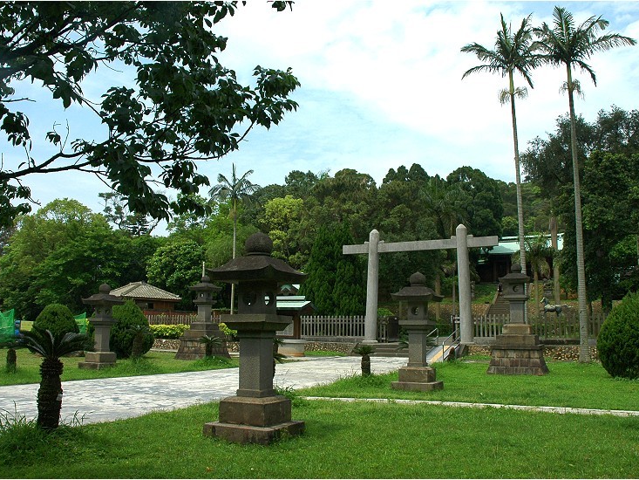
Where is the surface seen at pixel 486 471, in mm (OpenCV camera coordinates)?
(1575, 2190, 5597)

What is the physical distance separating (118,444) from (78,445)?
0.49 metres

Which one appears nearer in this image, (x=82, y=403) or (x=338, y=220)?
(x=82, y=403)

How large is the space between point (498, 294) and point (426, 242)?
22160 millimetres

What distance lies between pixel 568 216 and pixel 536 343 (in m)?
11.1

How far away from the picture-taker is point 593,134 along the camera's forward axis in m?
30.2

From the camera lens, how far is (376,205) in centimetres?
3890

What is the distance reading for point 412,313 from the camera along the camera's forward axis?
13.1 meters

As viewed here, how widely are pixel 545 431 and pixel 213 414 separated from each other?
4685 mm

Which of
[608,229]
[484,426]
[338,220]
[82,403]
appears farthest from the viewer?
[338,220]

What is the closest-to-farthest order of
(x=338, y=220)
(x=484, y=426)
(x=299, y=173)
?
(x=484, y=426), (x=338, y=220), (x=299, y=173)

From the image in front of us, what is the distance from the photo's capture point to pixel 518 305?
16.1 meters

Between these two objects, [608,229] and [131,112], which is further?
[608,229]

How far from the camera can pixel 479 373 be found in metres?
16.0

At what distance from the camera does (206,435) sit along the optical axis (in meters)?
7.21

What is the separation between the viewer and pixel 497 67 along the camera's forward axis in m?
22.8

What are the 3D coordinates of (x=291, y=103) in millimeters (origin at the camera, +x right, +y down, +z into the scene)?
(-298, -1456, 6299)

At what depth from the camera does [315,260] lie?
33530 mm

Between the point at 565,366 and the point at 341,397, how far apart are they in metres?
9.57

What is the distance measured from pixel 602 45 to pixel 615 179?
553 centimetres

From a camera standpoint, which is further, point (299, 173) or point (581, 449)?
point (299, 173)

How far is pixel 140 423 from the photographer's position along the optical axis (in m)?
8.10

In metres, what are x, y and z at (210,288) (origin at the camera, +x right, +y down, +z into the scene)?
(-3.79, 1.68, 20.51)
